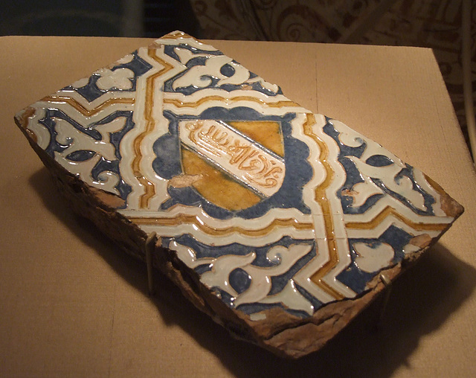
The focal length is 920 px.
### the metal support pin near (149,260) how wide
In centimeters, please. Leave out the unit.
0.3

### Check the length of the metal support pin near (149,260). In centimeters, please. Leave out the unit.
3.2

